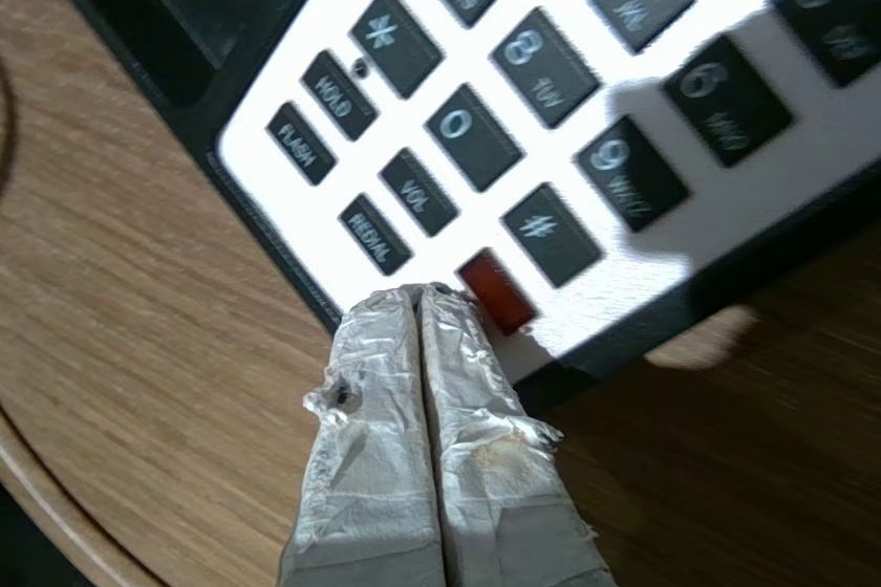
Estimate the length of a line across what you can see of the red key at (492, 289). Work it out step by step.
Real size ≈ 1.5 cm
Opposite edges: (471, 260), (520, 327)
Apparent size = √((520 − 471)² + (327 − 260)²) = 83 px
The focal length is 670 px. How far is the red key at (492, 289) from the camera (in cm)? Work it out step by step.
Depth = focal length × real size ÷ apparent size = 670 × 1.5 ÷ 83 = 12.1 cm
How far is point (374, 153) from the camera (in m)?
0.119
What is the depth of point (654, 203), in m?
0.101
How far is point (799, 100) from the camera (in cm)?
8.6
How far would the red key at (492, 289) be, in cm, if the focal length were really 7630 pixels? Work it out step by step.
Depth = focal length × real size ÷ apparent size = 7630 × 1.5 ÷ 83 = 137.9 cm
